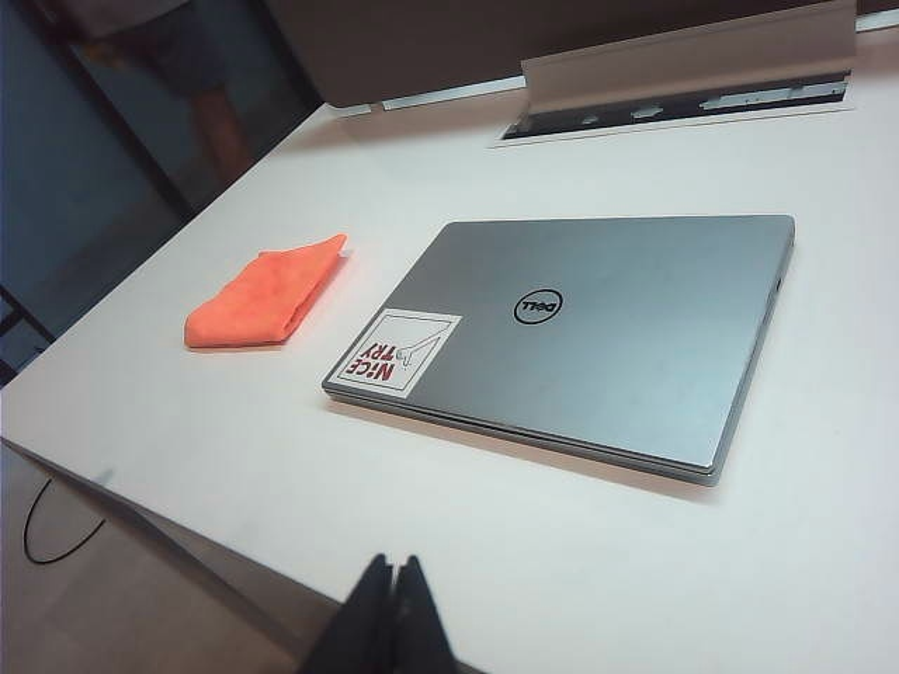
From the camera's view, is it untrue that the laptop at (600, 340) is not to the right of the white sticker at (395, 351)? Yes.
Would moving the laptop at (600, 340) leftward in the camera view bring it horizontally closer to the white sticker at (395, 351)? Yes.
